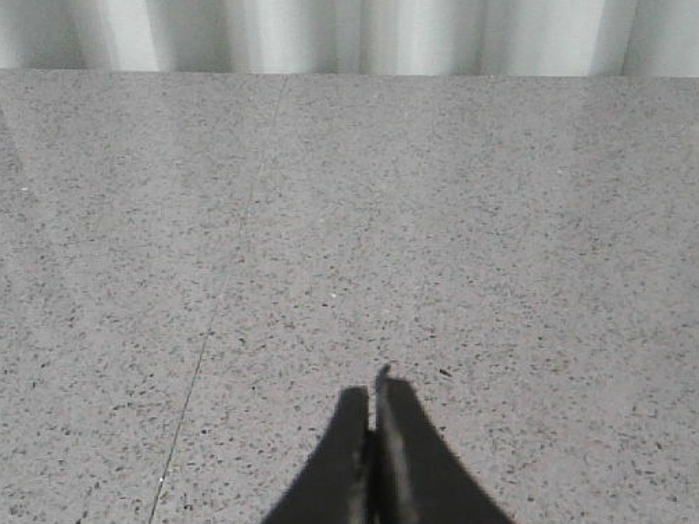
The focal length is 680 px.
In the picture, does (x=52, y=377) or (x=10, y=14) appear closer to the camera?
(x=52, y=377)

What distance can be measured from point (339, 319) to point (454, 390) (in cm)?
7.5

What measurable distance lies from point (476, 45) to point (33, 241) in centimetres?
41.1

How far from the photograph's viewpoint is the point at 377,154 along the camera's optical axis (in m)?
0.505

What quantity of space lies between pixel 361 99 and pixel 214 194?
7.01 inches

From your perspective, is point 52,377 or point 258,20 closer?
point 52,377

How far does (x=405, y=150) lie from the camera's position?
0.510m

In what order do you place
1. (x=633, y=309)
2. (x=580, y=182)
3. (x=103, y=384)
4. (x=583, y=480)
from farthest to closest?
(x=580, y=182) > (x=633, y=309) > (x=103, y=384) > (x=583, y=480)

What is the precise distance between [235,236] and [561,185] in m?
0.226

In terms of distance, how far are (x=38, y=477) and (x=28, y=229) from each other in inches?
7.54

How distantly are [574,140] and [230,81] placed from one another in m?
0.299

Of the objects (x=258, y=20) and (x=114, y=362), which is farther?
(x=258, y=20)

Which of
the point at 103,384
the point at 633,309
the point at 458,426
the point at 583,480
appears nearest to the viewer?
the point at 583,480

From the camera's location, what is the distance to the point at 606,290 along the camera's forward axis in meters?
0.384

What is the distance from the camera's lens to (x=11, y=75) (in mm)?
616

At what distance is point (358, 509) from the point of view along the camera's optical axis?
0.078 metres

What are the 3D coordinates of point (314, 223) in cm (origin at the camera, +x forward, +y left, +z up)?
(43.7, 2.3, 2.4)

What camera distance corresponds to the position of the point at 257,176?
0.482m

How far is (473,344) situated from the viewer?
0.353m

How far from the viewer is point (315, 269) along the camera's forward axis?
40.1 cm

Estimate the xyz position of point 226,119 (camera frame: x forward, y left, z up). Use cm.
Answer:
(55.0, 9.9, 11.4)

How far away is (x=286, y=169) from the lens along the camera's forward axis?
48.8 cm

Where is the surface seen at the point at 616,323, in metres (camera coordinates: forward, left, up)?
(0.363, -0.142, -0.033)
